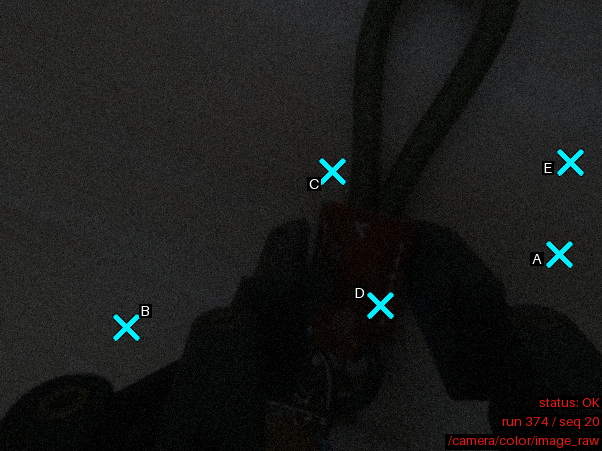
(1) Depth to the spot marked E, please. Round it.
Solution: About 10 cm.
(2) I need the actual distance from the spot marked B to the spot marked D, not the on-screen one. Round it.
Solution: I'd say 9 cm.
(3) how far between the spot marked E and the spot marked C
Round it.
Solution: Around 6 cm, point to point.
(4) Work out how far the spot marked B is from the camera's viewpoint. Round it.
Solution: Roughly 14 cm from the viewpoint.
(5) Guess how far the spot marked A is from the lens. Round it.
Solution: About 11 cm.
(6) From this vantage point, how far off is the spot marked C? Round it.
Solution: 11 cm or so.
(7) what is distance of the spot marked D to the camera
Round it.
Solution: 9 cm from the camera.
